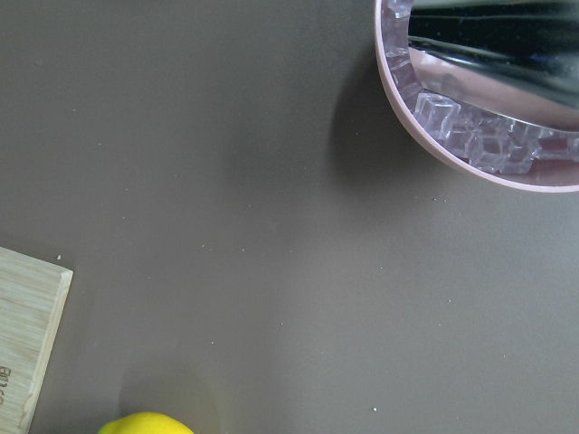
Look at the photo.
### Distance of pixel column 118, row 194 relative to pixel column 163, row 231?
1. 2.2 cm
2. 0.5 cm
3. 1.0 cm
4. 4.8 cm
4

### Where along the depth axis is pixel column 163, row 231, counting from the camera?
1. 34.3 cm
2. 64.9 cm
3. 122.9 cm
4. 18.1 cm
1

### How far away from the viewer does pixel column 358, row 380 sit?
1. 19.0 cm
2. 33.9 cm
2

